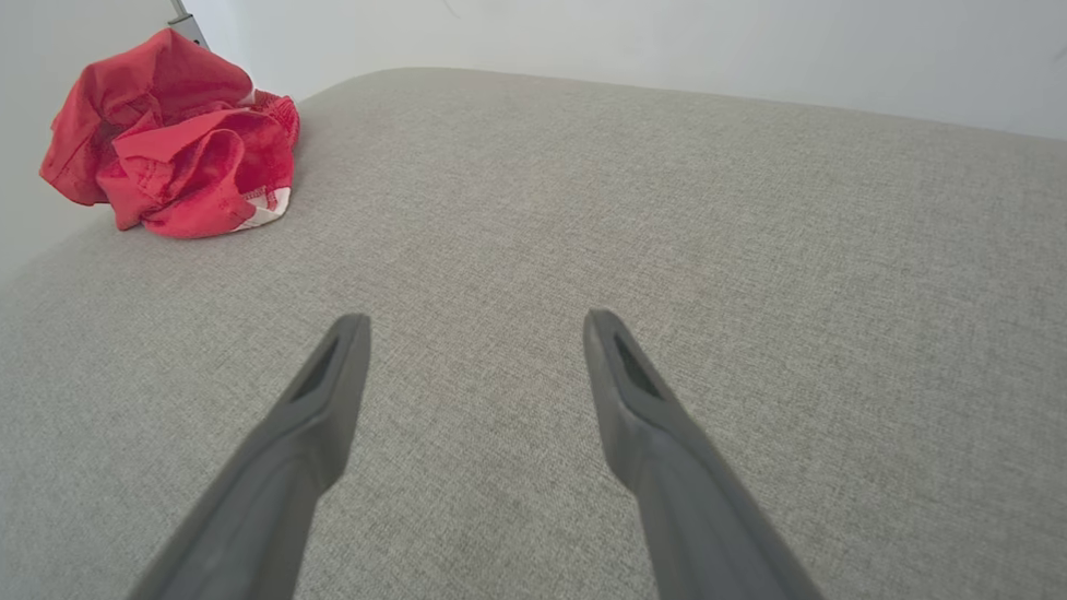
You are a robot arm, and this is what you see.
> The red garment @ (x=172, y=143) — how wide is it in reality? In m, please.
roughly 0.151 m
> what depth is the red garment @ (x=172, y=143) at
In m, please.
I'd estimate 0.317 m.
